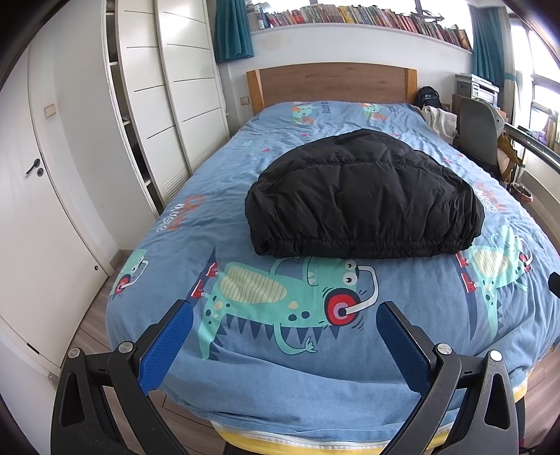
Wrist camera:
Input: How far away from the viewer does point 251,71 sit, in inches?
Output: About 59.6 inches from the camera.
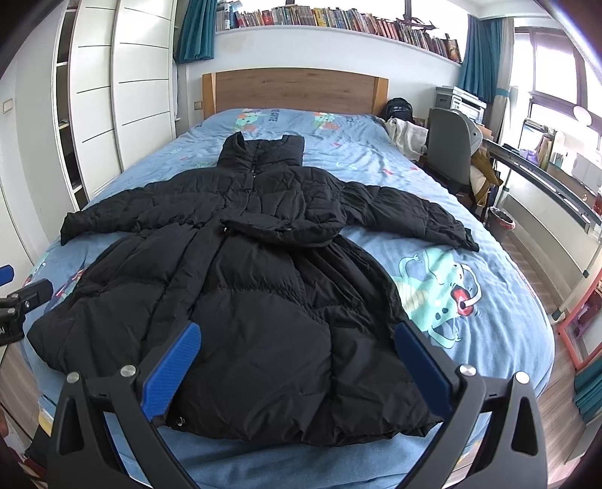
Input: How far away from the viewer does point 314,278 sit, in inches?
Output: About 12.3 inches from the camera.
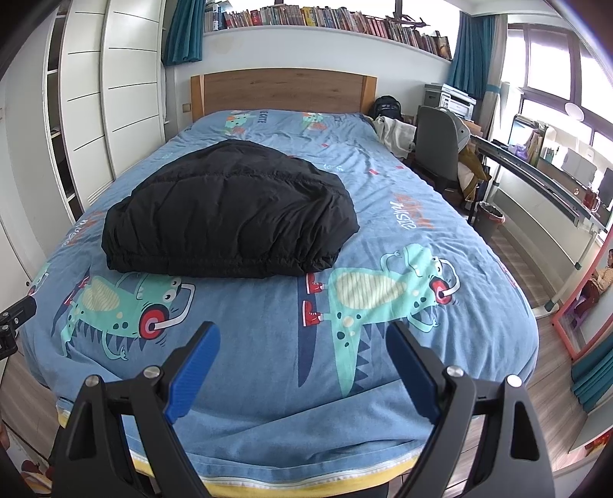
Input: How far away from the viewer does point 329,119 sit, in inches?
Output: About 58.3 inches from the camera.
